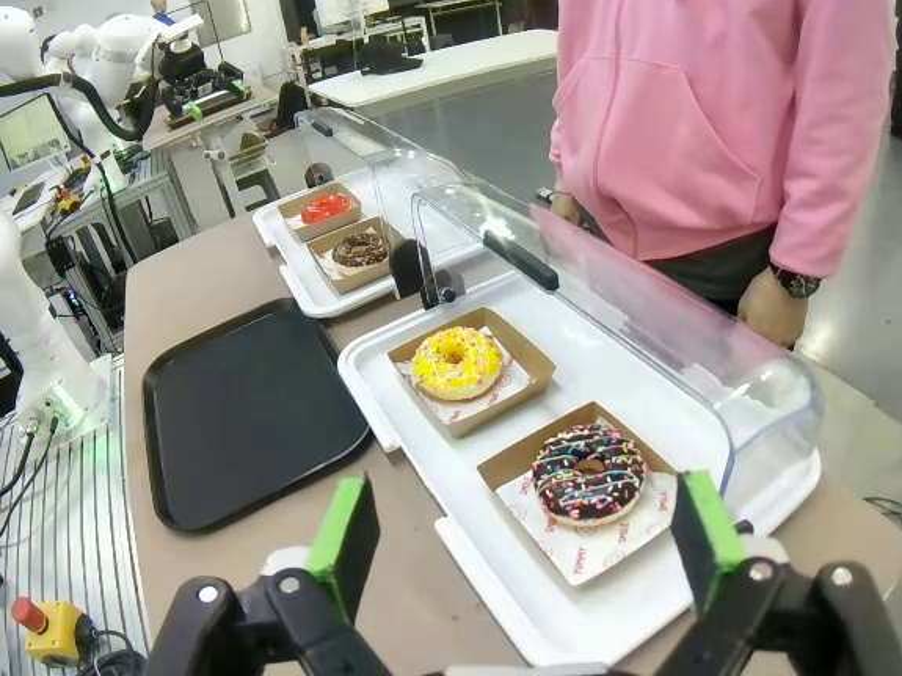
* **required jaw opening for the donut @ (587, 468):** 0.09 m
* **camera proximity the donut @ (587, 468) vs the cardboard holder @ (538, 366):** The donut
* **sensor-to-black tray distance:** 0.65 m
